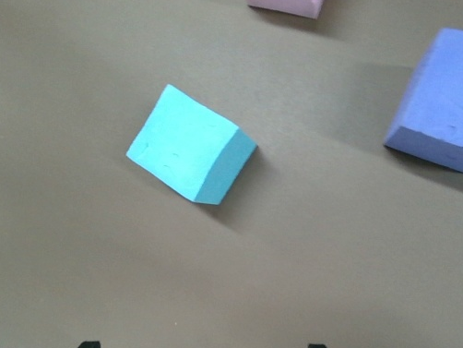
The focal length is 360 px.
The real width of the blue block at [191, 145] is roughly 8.2cm.
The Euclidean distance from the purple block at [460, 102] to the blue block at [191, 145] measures 16.5cm.
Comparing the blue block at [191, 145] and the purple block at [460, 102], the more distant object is the blue block.
